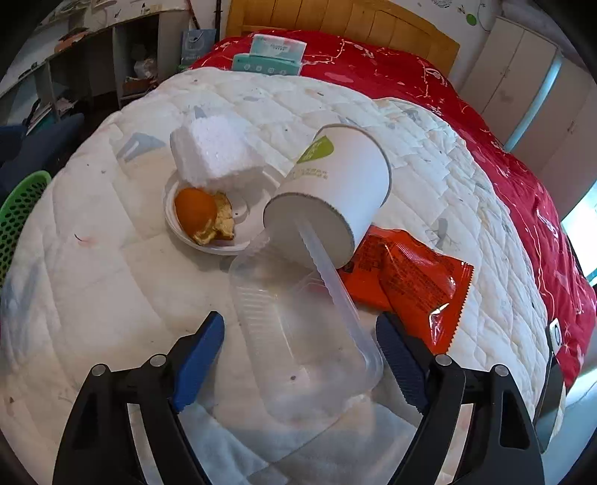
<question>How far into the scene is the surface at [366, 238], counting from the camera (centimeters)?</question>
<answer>14 cm or so.</answer>
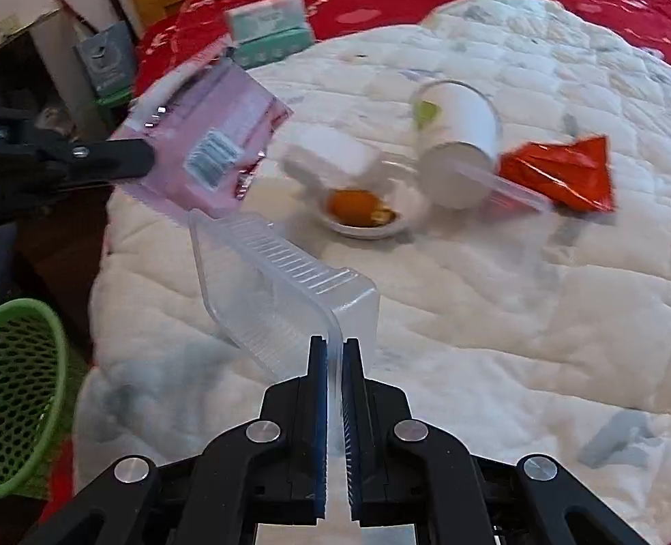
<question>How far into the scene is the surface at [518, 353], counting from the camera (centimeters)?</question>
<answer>20 cm or so.</answer>
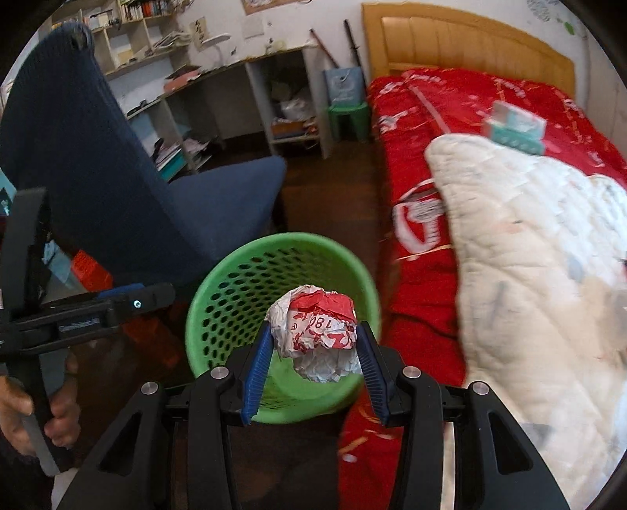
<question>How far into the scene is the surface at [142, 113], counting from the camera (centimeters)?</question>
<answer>118 cm or so.</answer>
